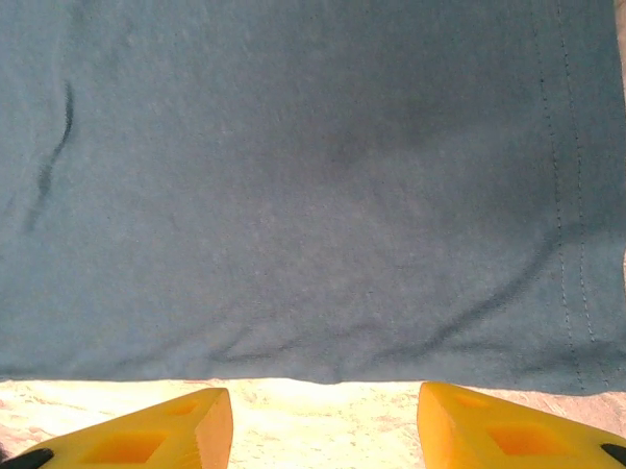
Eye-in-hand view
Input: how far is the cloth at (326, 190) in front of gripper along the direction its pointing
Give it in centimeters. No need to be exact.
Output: 7 centimeters
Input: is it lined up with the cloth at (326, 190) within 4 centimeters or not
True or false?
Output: True
